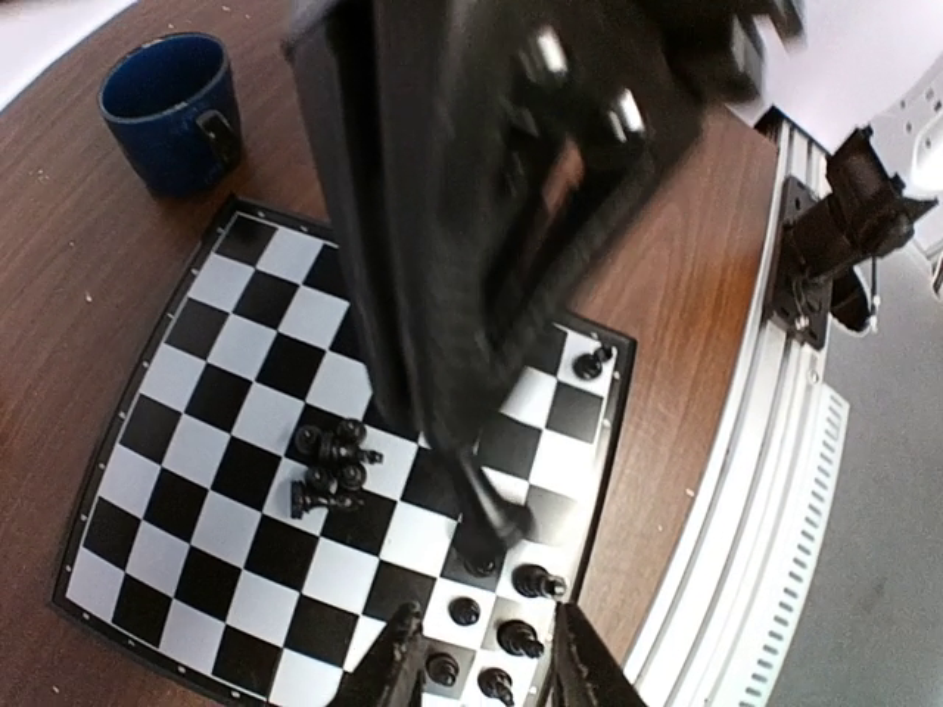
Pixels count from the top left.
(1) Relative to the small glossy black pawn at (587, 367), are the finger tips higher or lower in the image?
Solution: The finger tips are lower in the image.
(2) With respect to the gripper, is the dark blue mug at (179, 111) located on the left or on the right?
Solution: The answer is left.
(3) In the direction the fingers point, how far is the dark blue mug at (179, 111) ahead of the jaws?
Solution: Around 0.195 m to go.
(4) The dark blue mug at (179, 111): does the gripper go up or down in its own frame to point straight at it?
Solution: In the end effector's frame, pointing straight at the dark blue mug at (179, 111) requires the gripper to move up.
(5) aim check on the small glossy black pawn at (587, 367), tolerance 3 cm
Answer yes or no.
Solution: no
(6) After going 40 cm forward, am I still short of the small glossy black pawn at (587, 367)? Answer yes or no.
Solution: no
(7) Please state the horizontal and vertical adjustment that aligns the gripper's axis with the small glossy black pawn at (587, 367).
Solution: Shift 0.057 m to the right and 0.031 m down.
